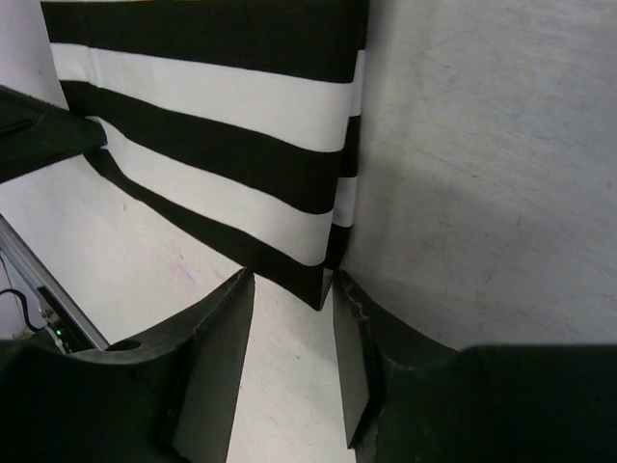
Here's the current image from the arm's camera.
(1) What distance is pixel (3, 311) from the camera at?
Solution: Approx. 73.1 cm.
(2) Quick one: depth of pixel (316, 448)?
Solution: Approx. 20.3 cm.
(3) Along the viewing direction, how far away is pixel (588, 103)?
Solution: Approx. 8.3 cm.
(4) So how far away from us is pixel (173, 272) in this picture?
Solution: Approx. 24.5 cm.
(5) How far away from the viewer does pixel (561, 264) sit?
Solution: Approx. 9.7 cm.
